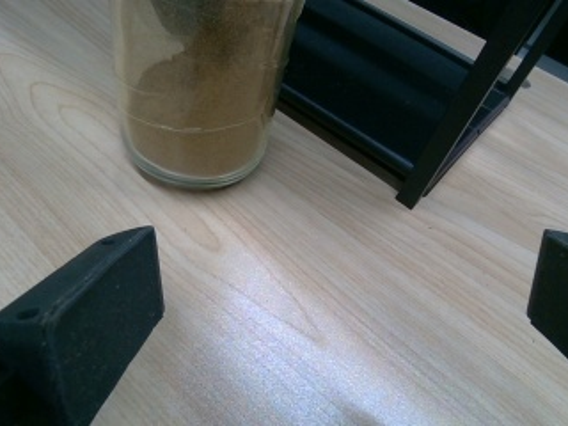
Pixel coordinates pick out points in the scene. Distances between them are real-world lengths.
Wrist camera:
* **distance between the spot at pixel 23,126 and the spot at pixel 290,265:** 0.088 meters
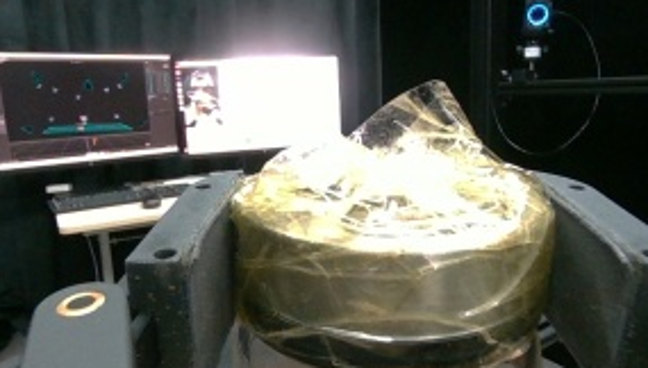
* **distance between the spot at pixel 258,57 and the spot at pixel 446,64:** 0.658 meters
